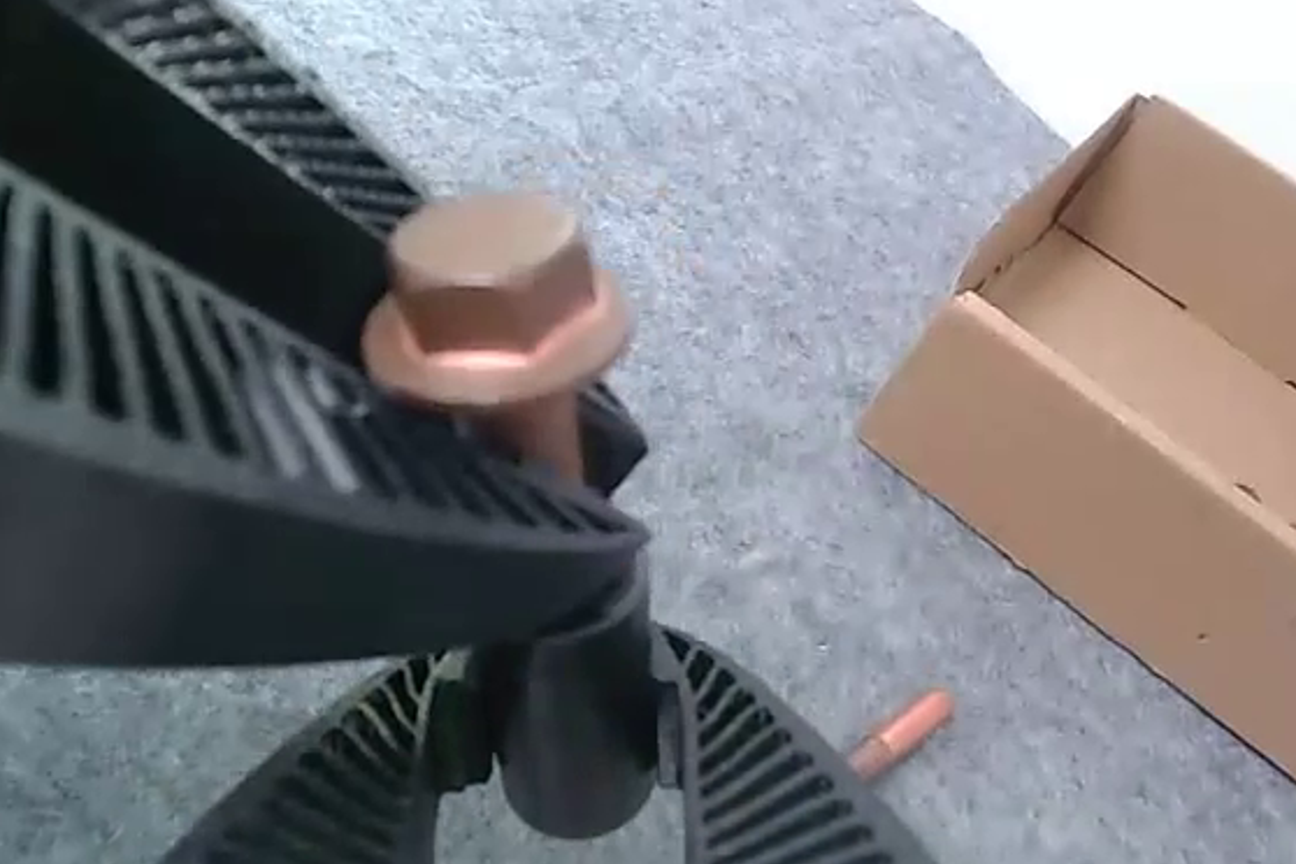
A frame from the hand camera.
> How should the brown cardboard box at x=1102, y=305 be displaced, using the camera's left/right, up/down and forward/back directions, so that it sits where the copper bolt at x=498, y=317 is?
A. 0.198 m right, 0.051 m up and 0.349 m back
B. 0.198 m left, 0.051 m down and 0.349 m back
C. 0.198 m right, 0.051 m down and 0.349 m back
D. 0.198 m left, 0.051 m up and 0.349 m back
B
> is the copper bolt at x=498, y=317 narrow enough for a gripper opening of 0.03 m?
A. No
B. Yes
B
